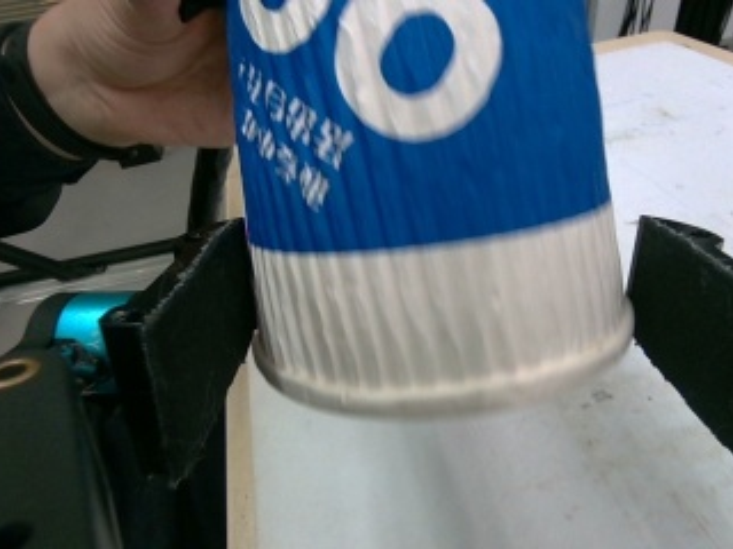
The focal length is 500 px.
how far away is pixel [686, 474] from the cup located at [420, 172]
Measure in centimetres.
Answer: Roughly 19.4 cm
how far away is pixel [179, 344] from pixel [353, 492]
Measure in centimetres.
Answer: Roughly 15.9 cm
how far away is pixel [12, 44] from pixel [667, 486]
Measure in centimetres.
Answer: Roughly 32.8 cm
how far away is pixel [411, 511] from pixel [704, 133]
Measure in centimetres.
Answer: Roughly 38.8 cm
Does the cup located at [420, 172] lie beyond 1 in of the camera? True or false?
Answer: True
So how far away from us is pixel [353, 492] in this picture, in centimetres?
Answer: Roughly 21.0 cm
